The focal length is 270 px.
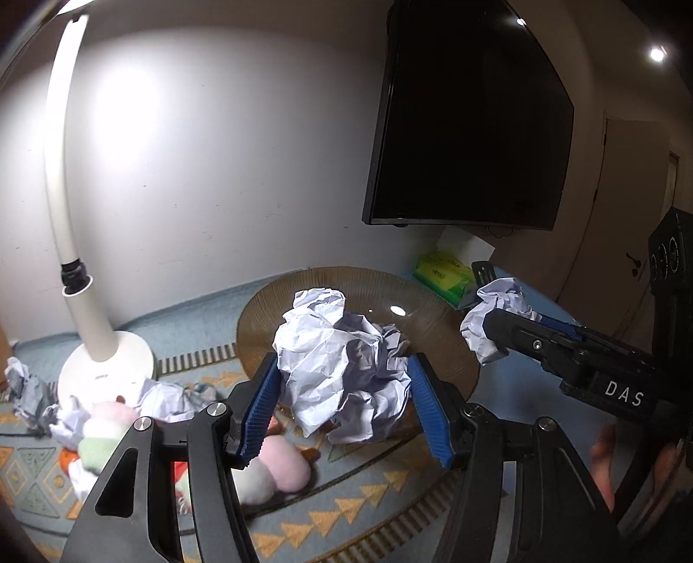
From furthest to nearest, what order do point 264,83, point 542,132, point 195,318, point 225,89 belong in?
point 542,132
point 195,318
point 264,83
point 225,89

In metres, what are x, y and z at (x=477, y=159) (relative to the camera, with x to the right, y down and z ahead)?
(0.219, -0.212, 0.360)

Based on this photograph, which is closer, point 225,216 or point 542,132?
point 225,216

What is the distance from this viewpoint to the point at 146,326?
308 millimetres

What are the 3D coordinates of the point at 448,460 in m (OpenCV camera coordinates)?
(0.031, 0.050, 0.062)

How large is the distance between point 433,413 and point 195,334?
34.4cm

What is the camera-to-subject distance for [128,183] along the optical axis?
0.224 metres

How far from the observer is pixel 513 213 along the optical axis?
0.512 metres

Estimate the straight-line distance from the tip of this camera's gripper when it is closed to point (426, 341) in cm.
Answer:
22.5

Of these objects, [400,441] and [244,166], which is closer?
[400,441]

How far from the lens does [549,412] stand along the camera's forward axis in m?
0.270

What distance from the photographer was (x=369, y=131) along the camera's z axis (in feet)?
1.207

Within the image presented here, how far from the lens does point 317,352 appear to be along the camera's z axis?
0.099 metres

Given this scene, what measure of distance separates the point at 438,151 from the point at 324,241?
0.227 m

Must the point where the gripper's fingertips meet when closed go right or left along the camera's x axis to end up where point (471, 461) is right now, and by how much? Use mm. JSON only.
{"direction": "right", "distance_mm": 33}

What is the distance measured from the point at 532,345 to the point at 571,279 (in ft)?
6.722

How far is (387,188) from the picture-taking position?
30.6 centimetres

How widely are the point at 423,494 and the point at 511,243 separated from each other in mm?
866

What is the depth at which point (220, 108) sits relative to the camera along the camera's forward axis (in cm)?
24.4

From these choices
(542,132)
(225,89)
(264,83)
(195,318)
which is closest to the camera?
(225,89)

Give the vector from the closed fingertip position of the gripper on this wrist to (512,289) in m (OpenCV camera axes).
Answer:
(0.118, -0.035, 0.029)

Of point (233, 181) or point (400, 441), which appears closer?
point (400, 441)

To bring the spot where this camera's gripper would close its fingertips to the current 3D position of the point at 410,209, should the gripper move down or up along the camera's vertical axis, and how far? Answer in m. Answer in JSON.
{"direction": "up", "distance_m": 0.142}

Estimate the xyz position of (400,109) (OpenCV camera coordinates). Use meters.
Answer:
(0.067, -0.210, 0.255)

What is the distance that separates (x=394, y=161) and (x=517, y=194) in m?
0.396

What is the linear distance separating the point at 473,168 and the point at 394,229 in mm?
192

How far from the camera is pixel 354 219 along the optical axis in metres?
0.441
